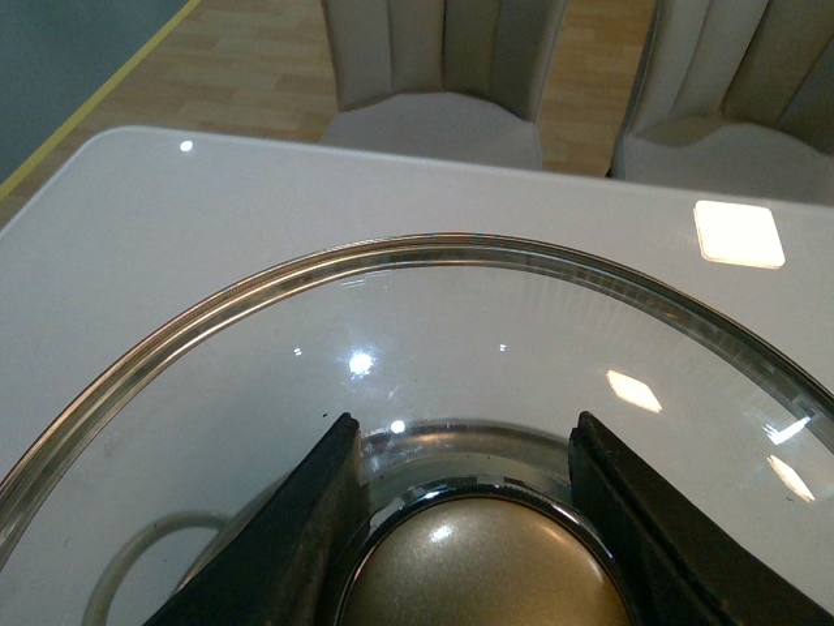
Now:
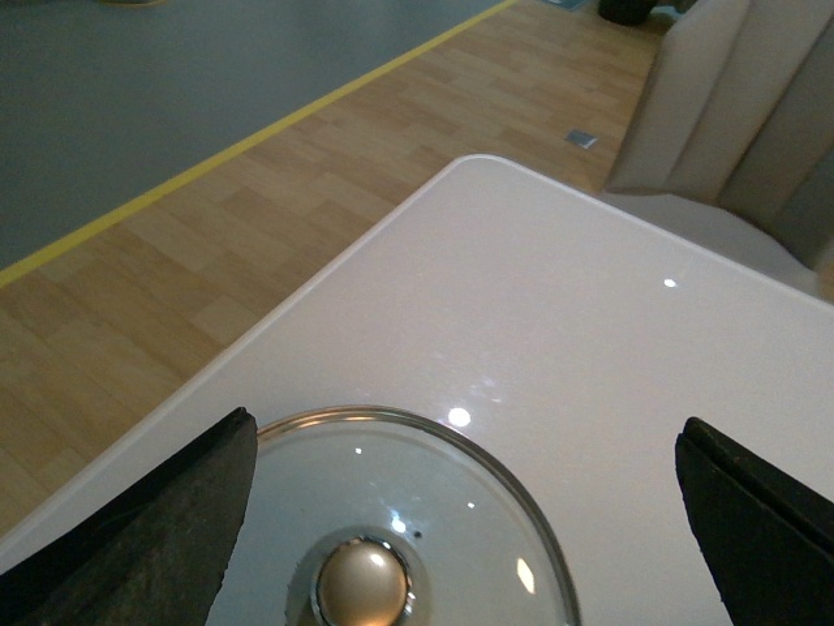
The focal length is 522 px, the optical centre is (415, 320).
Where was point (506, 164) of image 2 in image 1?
[137, 131]
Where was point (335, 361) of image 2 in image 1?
out of view
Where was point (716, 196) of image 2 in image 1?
[440, 82]
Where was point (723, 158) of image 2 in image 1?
[428, 45]
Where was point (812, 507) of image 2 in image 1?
on the gripper
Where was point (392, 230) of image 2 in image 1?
[17, 232]
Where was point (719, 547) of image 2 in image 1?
on the gripper
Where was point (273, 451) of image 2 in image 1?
out of view
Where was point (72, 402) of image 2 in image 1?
out of view
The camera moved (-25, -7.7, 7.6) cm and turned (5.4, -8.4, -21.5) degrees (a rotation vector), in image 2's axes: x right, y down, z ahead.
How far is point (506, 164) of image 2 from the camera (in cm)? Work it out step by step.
Match in image 1: (137, 131)
Lens distortion: small
Without the rotation = (137, 131) rotated by (-5.4, 8.4, 21.5) degrees = (305, 126)
Parallax in x = 305 − 506 = -201 px
Pixels from centre = 305 − 415 = -110 px
Depth = (focal length × move right − pixels from centre × move ahead) / parallax = (522 × (-25) − (-110) × 7.6) / (-201) = (-13050 − (-836)) / (-201) = -12214 / (-201) = 60.8 cm
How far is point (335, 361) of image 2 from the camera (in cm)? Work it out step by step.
Match in image 1: out of view, so can't triangulate
Estimated depth ≈ 39.7 cm
